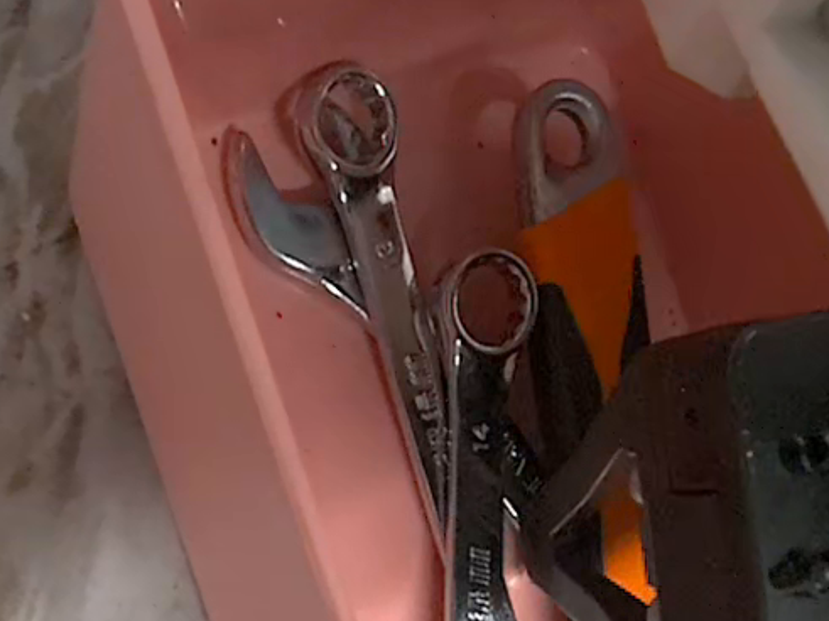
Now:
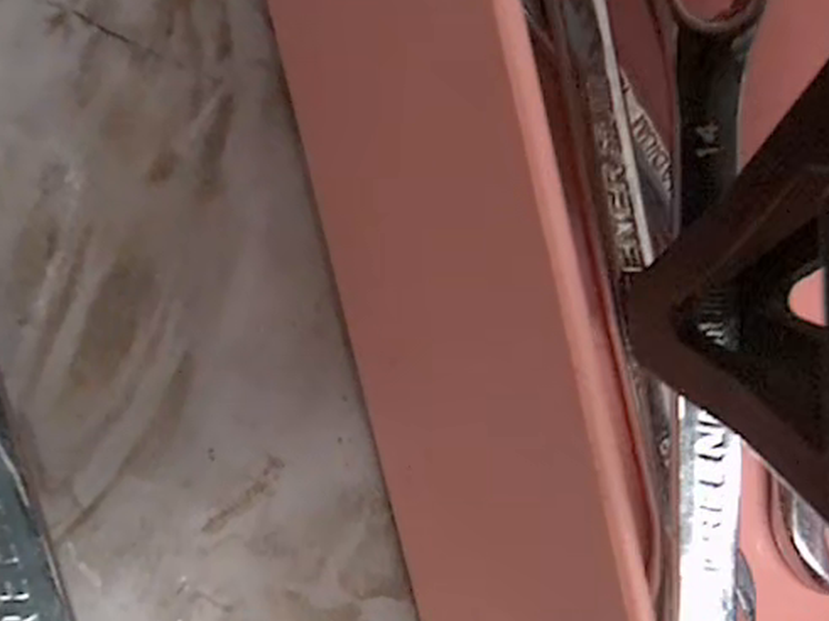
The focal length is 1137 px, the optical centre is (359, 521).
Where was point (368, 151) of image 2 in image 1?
[196, 463]
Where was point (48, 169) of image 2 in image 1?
out of view
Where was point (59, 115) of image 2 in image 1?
out of view
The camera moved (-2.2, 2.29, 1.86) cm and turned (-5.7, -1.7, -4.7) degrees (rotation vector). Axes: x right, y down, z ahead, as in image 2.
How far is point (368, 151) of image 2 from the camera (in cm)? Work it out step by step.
In image 1: (196, 463)
Lens distortion: small, but non-square pixels can throw off triangulation
Depth ~ 17.6 cm
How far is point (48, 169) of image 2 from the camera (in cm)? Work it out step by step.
In image 1: out of view, so can't triangulate
Depth ~ 18.8 cm
